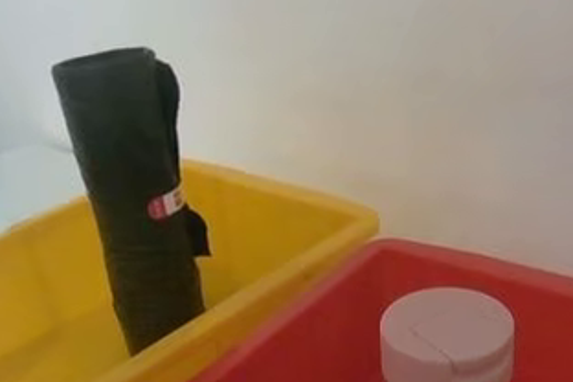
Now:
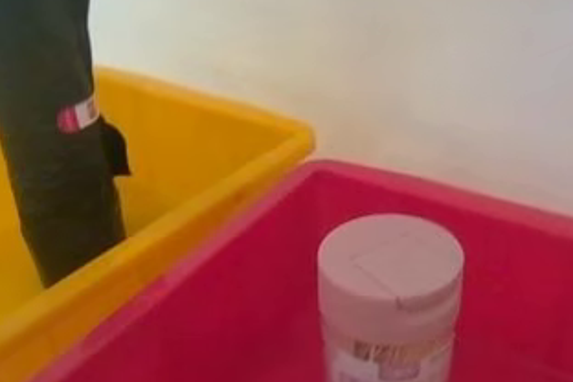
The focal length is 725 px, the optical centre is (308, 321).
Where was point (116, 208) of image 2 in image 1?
[196, 285]
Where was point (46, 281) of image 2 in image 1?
[133, 350]
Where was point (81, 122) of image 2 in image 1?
[168, 209]
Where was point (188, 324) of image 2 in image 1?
out of view
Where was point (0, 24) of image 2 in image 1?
[103, 128]
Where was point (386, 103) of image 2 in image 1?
[447, 187]
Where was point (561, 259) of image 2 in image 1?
out of view
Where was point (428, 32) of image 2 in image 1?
[484, 121]
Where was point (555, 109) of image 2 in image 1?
out of view
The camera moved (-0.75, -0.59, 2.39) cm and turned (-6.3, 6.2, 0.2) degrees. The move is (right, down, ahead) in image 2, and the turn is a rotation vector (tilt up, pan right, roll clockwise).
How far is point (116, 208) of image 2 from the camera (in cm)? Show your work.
In image 1: (196, 285)
Lens distortion: small
With the camera's turn undone = (196, 285) rotated by (6.3, -6.2, -0.2) degrees = (112, 203)
Parallax in y = 203 - 208 = -5 px, too small to triangulate
Estimated depth ~ 34.9 cm
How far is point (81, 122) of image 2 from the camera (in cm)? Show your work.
In image 1: (168, 209)
Lens distortion: small
With the camera's turn undone = (168, 209) rotated by (6.3, -6.2, -0.2) degrees = (79, 122)
Parallax in x = 79 - 81 = -2 px, too small to triangulate
Estimated depth ~ 31.4 cm
